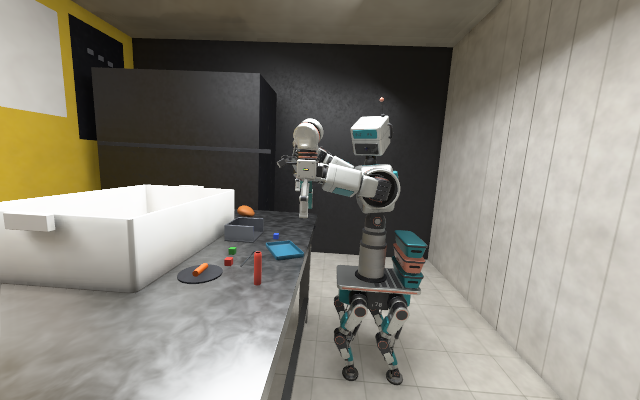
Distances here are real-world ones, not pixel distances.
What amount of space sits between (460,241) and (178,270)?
8.555 feet

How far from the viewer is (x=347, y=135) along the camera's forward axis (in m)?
3.26

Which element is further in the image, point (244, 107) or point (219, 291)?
point (244, 107)

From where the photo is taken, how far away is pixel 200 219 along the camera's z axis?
3.463 feet

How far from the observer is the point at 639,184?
1.12 meters

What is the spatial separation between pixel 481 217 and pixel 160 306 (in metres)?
2.47

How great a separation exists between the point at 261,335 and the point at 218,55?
3569 mm

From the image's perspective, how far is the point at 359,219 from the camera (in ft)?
11.21

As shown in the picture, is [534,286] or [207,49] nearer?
[534,286]

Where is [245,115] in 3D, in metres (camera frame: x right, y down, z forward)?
(-0.728, -0.826, 2.480)

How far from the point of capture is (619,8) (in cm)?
124.0

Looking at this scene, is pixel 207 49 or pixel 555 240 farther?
pixel 207 49

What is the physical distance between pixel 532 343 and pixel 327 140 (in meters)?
2.69

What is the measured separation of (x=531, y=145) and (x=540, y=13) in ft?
2.96

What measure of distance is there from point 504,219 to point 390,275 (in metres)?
1.10

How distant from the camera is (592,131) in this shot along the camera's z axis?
133.6 cm

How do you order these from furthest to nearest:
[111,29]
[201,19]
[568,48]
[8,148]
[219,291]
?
1. [111,29]
2. [201,19]
3. [8,148]
4. [568,48]
5. [219,291]

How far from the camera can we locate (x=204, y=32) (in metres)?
2.99

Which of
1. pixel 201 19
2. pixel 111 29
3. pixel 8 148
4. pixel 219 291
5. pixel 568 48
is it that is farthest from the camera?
pixel 111 29

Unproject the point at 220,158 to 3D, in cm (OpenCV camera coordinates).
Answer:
(-100.3, -41.8, 255.6)

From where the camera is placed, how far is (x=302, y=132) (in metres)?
0.80

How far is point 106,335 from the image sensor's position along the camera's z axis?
1.821 ft

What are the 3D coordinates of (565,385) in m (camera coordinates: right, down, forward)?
(1.359, 1.027, 1.404)
